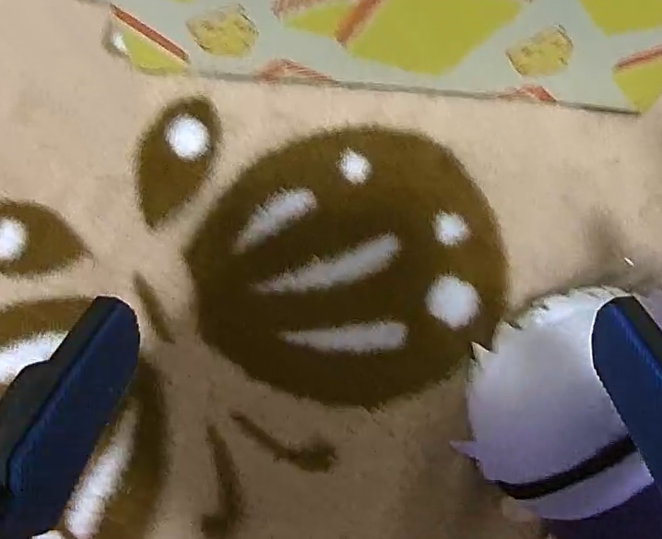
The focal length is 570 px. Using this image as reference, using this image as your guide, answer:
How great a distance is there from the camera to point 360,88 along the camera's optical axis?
9.14 inches

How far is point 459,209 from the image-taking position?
214 millimetres

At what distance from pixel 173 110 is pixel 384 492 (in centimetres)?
17.3

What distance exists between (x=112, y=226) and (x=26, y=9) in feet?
0.521

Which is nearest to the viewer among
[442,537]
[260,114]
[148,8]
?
[442,537]

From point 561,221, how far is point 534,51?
0.222 feet

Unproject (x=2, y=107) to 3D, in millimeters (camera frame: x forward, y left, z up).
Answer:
(238, 163, 70)

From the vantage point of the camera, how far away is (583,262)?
20.6 cm

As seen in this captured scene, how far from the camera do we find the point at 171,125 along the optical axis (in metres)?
0.229

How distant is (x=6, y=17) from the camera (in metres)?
0.263

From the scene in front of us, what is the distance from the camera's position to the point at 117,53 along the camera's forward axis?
0.244 m

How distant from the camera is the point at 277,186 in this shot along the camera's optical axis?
0.221m

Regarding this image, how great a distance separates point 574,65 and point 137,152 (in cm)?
18.3

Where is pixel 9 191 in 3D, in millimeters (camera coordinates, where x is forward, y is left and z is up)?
(220, 141, 27)

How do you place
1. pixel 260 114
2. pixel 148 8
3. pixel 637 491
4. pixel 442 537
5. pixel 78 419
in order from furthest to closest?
1. pixel 260 114
2. pixel 148 8
3. pixel 442 537
4. pixel 637 491
5. pixel 78 419

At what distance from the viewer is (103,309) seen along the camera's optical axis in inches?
4.10

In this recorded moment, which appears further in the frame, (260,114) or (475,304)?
(260,114)

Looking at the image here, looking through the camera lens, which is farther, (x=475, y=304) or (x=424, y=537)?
(x=475, y=304)

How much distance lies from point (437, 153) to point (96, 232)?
5.53 inches

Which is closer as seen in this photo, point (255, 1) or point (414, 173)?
point (255, 1)

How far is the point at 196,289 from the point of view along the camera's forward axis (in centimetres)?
20.8

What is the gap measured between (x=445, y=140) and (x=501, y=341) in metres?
0.089

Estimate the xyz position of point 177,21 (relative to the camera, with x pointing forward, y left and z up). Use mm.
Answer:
(204, 63, 95)
